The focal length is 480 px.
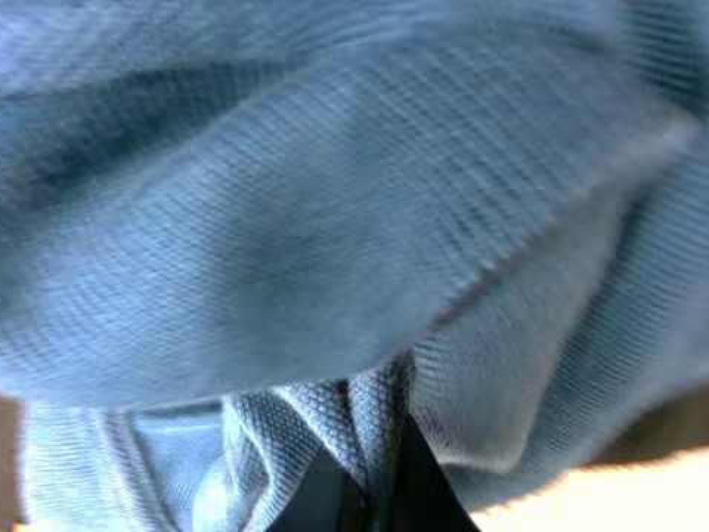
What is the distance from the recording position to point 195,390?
0.091m

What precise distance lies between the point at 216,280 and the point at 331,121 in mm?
32

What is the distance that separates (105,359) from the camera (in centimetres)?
8.6

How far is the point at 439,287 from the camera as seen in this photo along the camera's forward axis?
0.080 metres

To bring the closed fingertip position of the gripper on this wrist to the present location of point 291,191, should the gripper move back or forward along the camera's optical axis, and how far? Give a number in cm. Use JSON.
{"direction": "back", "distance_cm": 1.8}

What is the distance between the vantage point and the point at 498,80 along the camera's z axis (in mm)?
71

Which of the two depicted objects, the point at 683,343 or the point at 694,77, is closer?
the point at 694,77

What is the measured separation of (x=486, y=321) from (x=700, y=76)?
0.178 feet

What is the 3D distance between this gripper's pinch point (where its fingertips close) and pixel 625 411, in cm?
5.8

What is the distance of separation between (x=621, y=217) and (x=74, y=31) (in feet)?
0.311

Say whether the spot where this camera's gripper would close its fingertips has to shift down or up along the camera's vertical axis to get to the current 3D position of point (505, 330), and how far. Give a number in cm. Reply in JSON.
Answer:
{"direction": "up", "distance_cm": 2.2}

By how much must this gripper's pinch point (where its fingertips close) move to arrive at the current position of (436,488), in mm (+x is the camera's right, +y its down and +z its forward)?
(7, -4, -31)

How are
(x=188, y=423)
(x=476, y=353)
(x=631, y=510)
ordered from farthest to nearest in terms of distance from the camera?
1. (x=631, y=510)
2. (x=188, y=423)
3. (x=476, y=353)

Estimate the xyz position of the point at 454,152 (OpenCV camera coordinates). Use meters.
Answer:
(0.016, -0.018, 0.074)

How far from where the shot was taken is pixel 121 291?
0.269 feet

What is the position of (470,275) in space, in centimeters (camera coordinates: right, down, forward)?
(1.9, 0.2, 7.9)

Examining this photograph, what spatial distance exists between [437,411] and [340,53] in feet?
0.215

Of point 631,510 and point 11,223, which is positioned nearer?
point 11,223

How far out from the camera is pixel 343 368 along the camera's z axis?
0.086 meters

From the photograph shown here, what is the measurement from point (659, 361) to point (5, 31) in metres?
0.129

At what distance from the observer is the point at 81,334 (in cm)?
8.5

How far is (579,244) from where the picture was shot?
85 millimetres

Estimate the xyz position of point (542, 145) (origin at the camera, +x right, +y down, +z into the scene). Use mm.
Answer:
(30, -19, 73)

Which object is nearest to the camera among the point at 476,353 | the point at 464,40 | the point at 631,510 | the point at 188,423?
the point at 464,40

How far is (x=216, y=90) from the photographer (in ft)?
0.249

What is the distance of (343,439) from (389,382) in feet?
0.043
